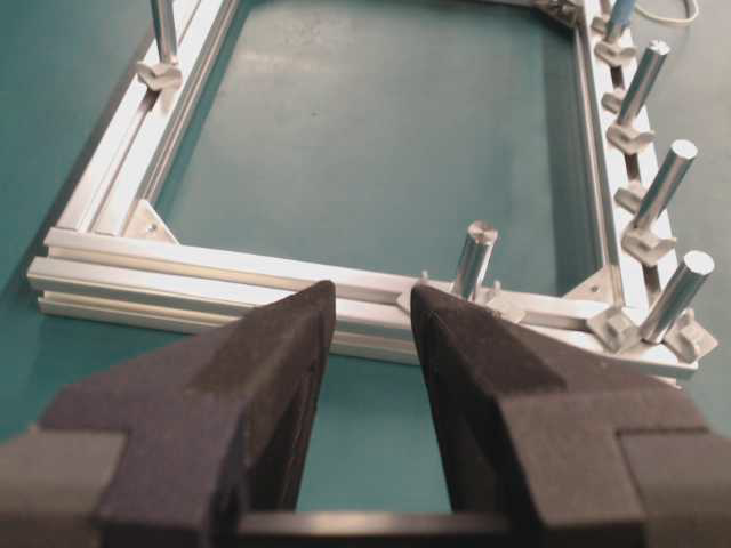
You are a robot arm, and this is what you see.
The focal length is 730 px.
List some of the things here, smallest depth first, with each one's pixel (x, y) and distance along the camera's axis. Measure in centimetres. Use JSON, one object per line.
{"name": "silver metal rod", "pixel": [695, 267], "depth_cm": 28.9}
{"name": "silver metal rod", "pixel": [481, 238], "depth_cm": 29.5}
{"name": "silver metal clamp", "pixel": [481, 238], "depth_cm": 29.5}
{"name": "silver metal clamp", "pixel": [669, 322], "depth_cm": 31.8}
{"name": "aluminum profile frame", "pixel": [96, 267], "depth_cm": 33.3}
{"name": "silver metal rod", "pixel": [681, 155], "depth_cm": 33.3}
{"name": "silver metal clamp", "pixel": [640, 241], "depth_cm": 36.2}
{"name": "silver metal rod", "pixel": [653, 57], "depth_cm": 38.7}
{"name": "silver metal clamp", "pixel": [623, 134], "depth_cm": 41.4}
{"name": "silver metal rod", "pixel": [163, 38], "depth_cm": 41.5}
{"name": "silver metal clamp", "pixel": [165, 77], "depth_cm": 41.6}
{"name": "silver metal clamp", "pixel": [610, 49], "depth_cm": 46.5}

